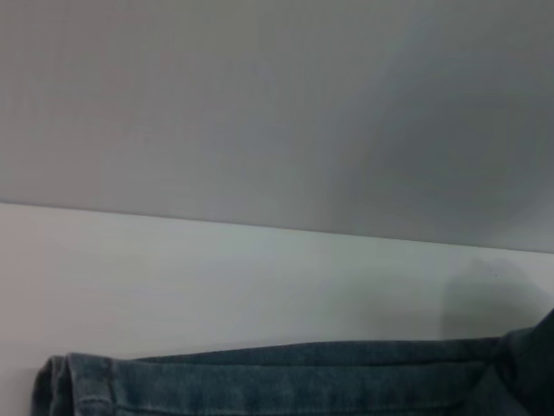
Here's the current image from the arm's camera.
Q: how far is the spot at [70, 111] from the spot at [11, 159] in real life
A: 1.7 inches
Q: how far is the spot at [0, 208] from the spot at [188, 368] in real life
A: 5.5 inches
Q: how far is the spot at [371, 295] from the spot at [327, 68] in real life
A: 5.8 inches
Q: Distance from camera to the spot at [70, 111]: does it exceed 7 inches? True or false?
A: true
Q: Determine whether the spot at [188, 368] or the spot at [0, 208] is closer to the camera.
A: the spot at [188, 368]
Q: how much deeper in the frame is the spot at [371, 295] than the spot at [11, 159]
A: 2.5 inches
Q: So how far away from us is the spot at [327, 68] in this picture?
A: 11.6 inches
